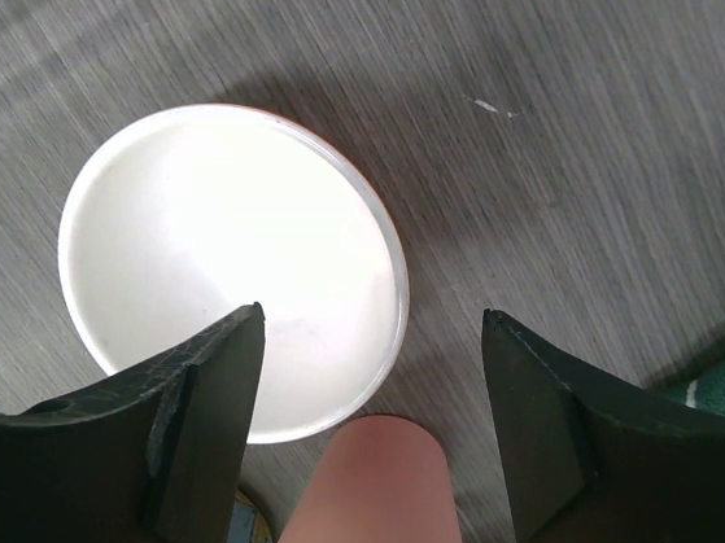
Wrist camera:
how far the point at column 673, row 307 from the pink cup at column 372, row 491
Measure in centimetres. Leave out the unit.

14.2

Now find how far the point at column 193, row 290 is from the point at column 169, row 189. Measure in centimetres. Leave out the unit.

4.4

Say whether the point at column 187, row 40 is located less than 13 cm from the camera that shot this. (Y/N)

N.

